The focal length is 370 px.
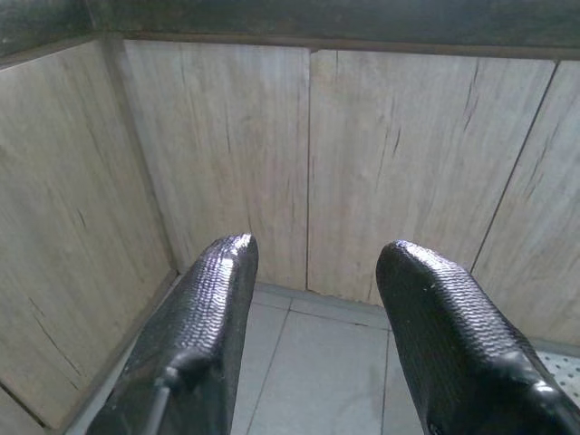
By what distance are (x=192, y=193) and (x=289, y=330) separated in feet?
1.422

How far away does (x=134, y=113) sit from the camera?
0.830 meters

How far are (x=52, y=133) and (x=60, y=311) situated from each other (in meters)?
0.342

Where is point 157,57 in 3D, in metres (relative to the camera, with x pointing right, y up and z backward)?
(-0.269, 0.314, -0.734)

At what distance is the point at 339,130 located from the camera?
0.723 m

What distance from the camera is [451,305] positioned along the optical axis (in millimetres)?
66

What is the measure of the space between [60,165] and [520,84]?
80.2 centimetres

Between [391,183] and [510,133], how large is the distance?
0.229 meters

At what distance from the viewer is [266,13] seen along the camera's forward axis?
614 millimetres

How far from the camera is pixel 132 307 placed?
3.067ft

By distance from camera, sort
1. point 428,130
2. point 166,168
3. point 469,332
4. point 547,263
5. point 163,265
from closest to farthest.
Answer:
point 469,332 < point 428,130 < point 547,263 < point 166,168 < point 163,265

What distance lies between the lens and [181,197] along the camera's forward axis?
94.8cm

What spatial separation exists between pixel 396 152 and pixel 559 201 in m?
0.319

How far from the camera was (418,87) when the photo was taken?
63.5cm

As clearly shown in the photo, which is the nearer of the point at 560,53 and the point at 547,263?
the point at 560,53

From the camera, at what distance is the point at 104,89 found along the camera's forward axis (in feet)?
2.427

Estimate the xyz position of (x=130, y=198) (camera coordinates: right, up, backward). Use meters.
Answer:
(-0.379, 0.040, -0.866)

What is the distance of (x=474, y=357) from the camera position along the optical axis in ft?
0.190

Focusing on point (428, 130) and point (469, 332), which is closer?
point (469, 332)

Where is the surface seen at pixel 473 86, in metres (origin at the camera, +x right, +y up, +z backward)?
(0.301, 0.214, -0.610)

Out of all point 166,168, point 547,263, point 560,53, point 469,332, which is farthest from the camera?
point 166,168

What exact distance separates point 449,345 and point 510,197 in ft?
2.501

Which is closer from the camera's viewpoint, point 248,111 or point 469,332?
point 469,332
